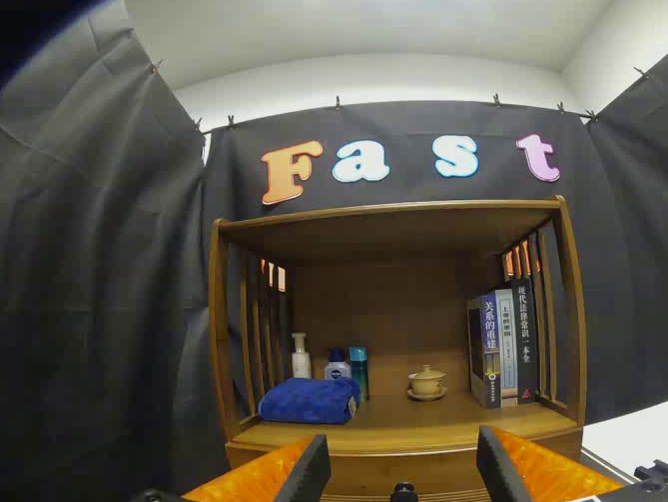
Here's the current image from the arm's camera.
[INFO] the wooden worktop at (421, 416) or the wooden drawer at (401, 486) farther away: The wooden worktop.
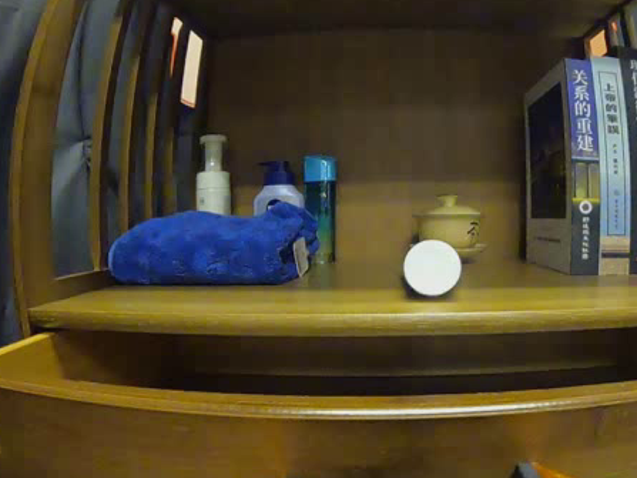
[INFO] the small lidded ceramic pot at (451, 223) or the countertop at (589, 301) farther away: The small lidded ceramic pot.
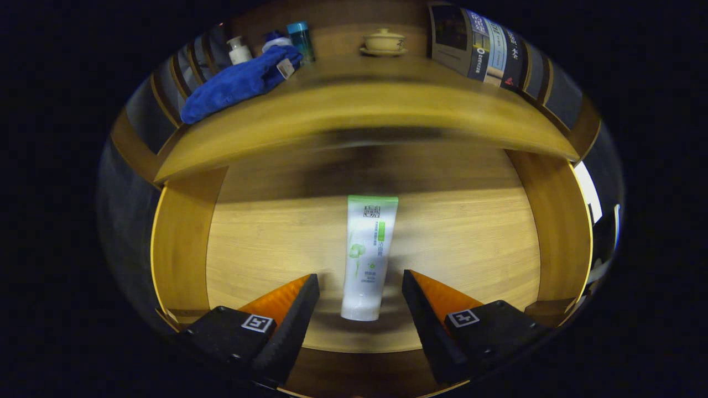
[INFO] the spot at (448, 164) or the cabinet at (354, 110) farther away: The spot at (448, 164).
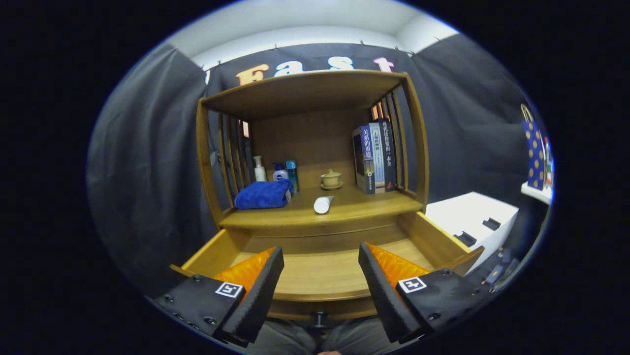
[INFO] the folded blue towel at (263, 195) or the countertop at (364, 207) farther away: The folded blue towel.
